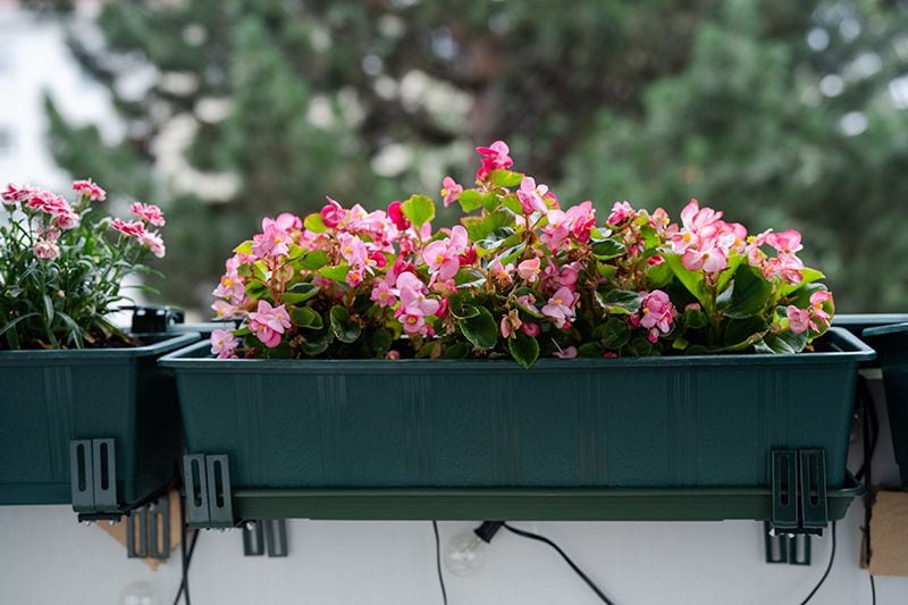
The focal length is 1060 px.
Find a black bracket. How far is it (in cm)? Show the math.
Position in the image: (799, 492)
Edges: (798, 450), (800, 532)
Apparent size = √((800 - 798)² + (532 - 450)²) = 82 px
Actual size ≈ 6.7 cm
Distance = focal length × actual size / apparent size = 1060 × 6.7 / 82 = 86.6 cm
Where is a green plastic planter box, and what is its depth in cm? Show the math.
Position in the image: (518, 420)
Edges: (188, 426), (847, 414)
Apparent size = √((847 - 188)² + (426 - 414)²) = 659 px
Actual size ≈ 54.8 cm
Distance = focal length × actual size / apparent size = 1060 × 54.8 / 659 = 88.1 cm
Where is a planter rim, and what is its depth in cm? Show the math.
Position in the image: (209, 362)
Edges: (158, 362), (873, 356)
Apparent size = √((873 - 158)² + (362 - 356)²) = 715 px
Actual size ≈ 60.3 cm
Distance = focal length × actual size / apparent size = 1060 × 60.3 / 715 = 89.4 cm
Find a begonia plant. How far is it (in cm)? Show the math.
Position in the image: (515, 282)
Edges: (220, 282), (824, 286)
Apparent size = √((824 - 220)² + (286 - 282)²) = 604 px
Actual size ≈ 51.2 cm
Distance = focal length × actual size / apparent size = 1060 × 51.2 / 604 = 89.9 cm
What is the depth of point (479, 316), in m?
0.873
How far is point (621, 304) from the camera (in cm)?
87.1
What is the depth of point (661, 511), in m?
0.881
